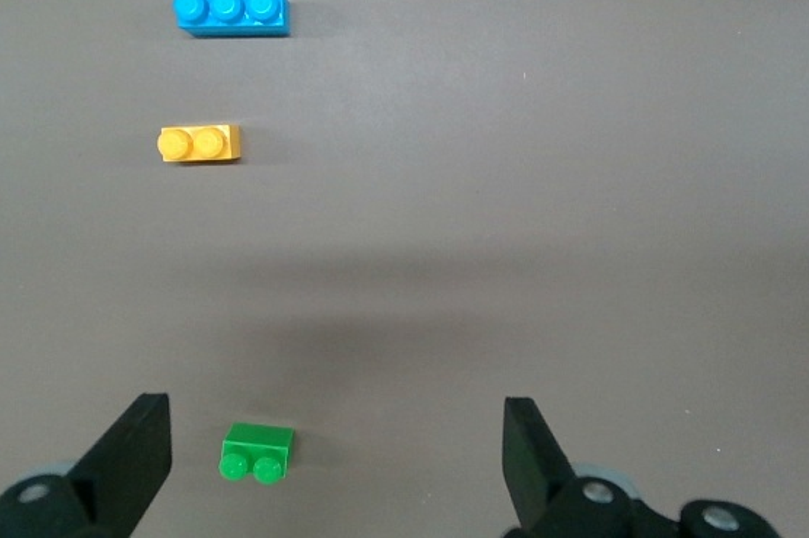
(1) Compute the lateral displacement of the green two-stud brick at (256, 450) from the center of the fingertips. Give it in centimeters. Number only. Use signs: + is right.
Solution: -10.3
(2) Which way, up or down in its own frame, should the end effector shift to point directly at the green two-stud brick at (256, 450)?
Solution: down
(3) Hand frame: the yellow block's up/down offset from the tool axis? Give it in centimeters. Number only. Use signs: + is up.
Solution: +7.7
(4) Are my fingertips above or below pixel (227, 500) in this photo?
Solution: Above
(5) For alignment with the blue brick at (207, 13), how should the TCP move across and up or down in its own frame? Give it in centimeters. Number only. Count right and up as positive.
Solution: (-13.9, +19.3)
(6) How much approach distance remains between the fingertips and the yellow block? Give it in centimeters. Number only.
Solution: 33.6
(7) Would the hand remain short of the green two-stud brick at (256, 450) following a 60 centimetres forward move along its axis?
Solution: No
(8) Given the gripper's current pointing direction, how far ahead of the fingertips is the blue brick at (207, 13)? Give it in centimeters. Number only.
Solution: 34.9
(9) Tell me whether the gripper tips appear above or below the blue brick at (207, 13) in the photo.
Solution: Below
